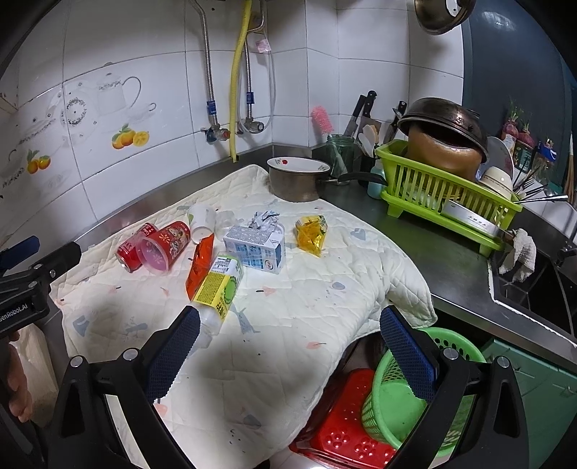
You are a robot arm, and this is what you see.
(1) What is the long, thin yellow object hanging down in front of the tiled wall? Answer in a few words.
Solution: a yellow hose or pipe
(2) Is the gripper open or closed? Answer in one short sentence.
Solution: The gripper is open.
(3) Depth of the steel pot located at (x=298, y=179) from the viewer? Measure in mm. Reply in plain English.
Solution: From the viewpoint of this photo, the steel pot located at (x=298, y=179) is 577 millimetres away.
(4) the depth at the bottle located at (x=216, y=289)? Measure in mm. Reply in plain English.
Solution: The scene depth at the bottle located at (x=216, y=289) is 316 millimetres.
(5) Estimate the distance that separates the point at (x=97, y=259) and the point at (x=289, y=305). Measure in mm. Reply in plain English.
Solution: The actual distance between the point at (x=97, y=259) and the point at (x=289, y=305) is close to 452 millimetres.
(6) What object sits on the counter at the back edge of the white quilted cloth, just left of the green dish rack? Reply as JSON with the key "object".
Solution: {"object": "saucepan"}
